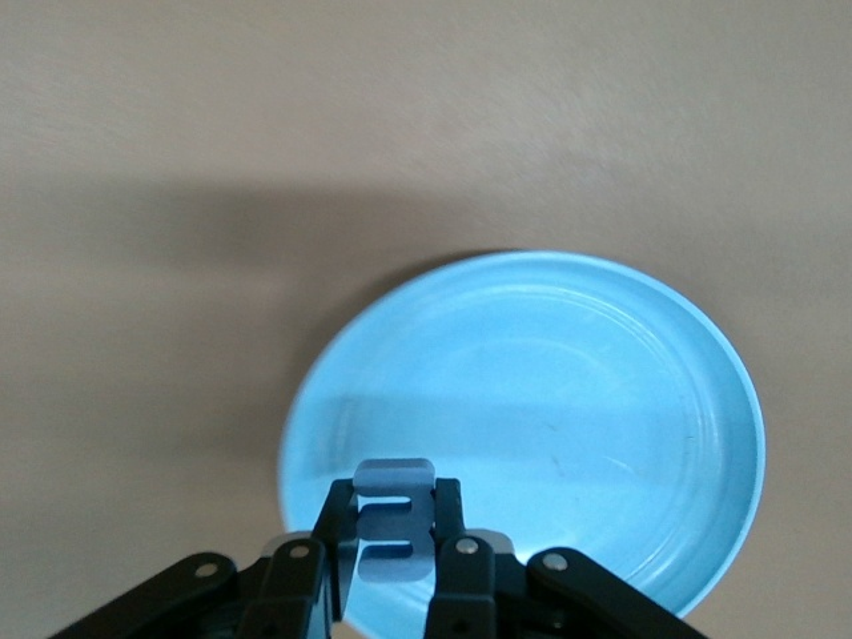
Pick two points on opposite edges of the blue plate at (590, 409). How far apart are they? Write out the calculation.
Physical size: about 18.5 cm
Edge pixels: (314, 365), (763, 464)
Apparent size = sqrt((763 - 314)^2 + (464 - 365)^2) = 460 px
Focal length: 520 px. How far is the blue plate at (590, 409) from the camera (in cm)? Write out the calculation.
Distance = focal length * physical size / apparent size = 520 * 18.5 / 460 = 20.9 cm
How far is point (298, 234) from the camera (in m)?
0.207
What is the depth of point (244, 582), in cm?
11.3
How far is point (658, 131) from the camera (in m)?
0.199
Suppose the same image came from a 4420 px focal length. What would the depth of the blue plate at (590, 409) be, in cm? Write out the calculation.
Distance = focal length * physical size / apparent size = 4420 * 18.5 / 460 = 177.8 cm
